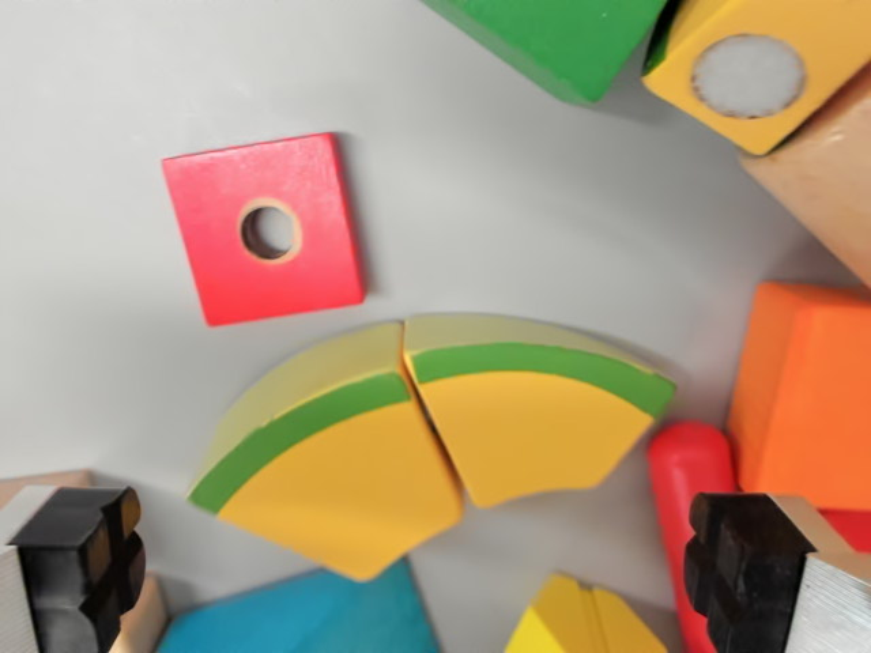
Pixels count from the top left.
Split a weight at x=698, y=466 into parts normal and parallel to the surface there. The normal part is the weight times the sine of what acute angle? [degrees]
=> 79
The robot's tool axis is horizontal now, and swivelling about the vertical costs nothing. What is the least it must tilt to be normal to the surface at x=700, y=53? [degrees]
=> 40
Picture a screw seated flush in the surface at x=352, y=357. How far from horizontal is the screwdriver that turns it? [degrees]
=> 4
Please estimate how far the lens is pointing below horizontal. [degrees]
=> 73
